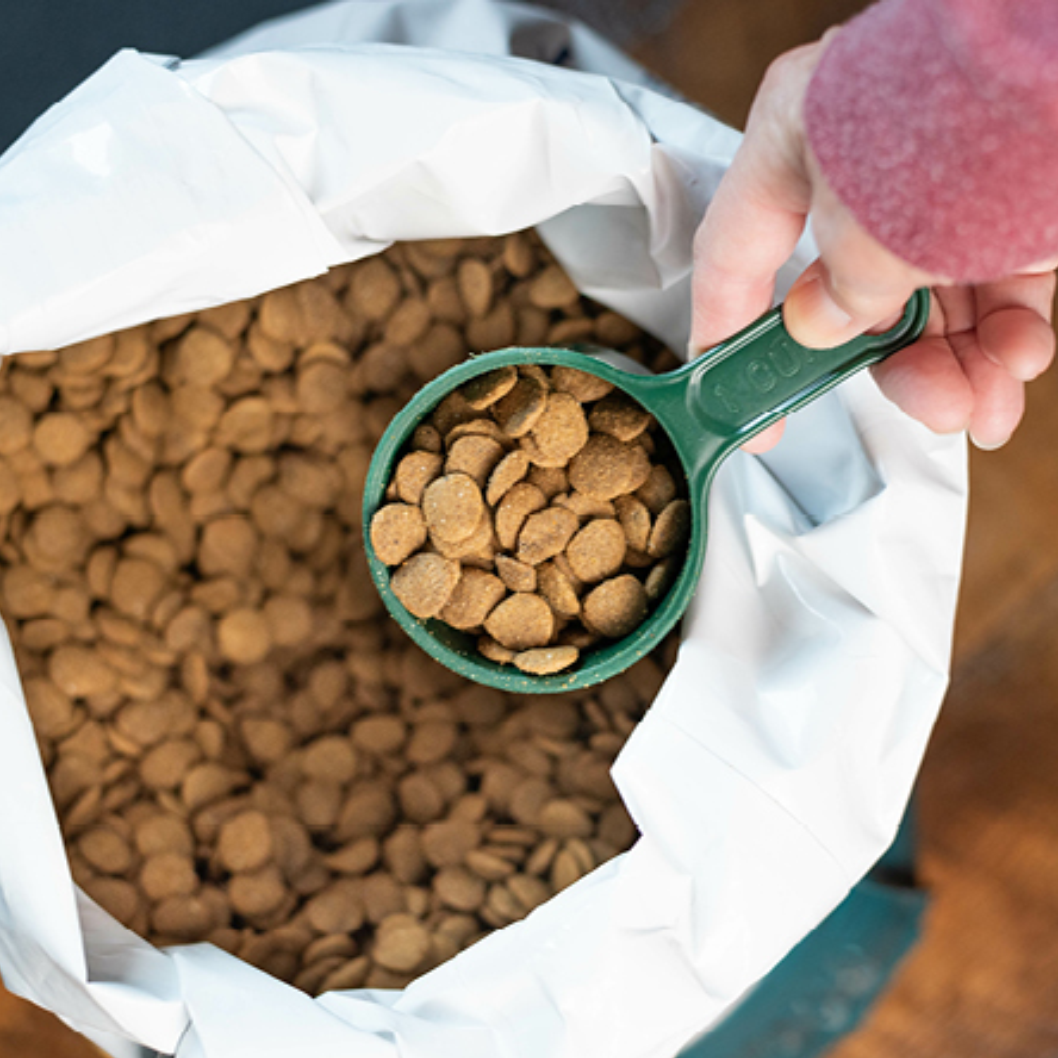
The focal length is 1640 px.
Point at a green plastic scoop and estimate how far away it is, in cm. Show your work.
Location: (694, 434)
Edge pixels: (399, 620), (928, 291)
Span in pixels = √((928 − 399)² + (620 − 291)²) = 623 px
Physical span ≈ 15.5 cm
Distance = focal length × physical span / span in pixels = 1640 × 15.5 / 623 = 40.8 cm
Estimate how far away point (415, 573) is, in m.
0.421
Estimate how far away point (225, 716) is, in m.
0.473
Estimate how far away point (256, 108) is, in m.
0.399
